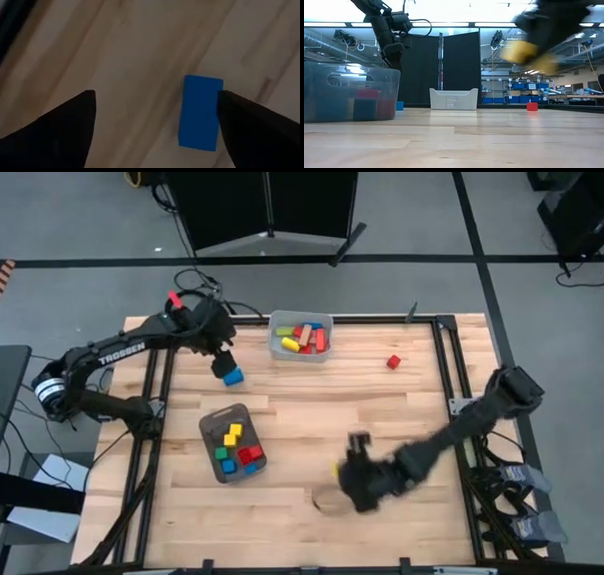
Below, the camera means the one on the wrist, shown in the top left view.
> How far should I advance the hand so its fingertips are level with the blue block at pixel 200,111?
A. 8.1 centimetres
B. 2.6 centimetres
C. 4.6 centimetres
A
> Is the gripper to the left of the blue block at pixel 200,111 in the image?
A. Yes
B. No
A
